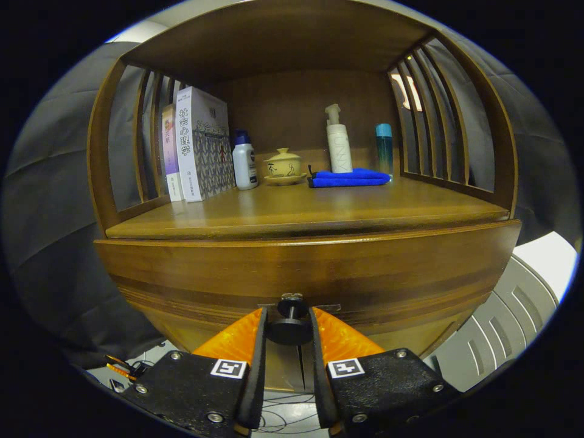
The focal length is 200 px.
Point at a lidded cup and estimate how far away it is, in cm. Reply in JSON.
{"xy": [284, 166], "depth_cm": 35.3}
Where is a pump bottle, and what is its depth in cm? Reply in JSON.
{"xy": [338, 143], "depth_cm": 36.2}
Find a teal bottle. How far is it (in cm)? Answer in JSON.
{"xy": [384, 149], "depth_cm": 34.8}
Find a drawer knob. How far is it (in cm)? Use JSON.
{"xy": [289, 326], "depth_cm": 12.7}
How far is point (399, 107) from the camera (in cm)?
34.8
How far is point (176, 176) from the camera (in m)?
0.325
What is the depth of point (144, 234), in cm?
18.5
